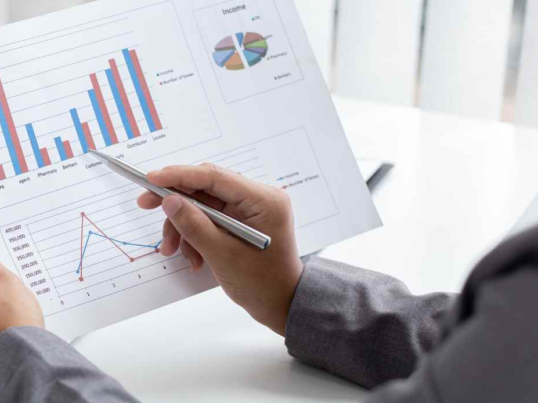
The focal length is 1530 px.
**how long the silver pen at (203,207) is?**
I'd put the silver pen at (203,207) at 5.3 in.

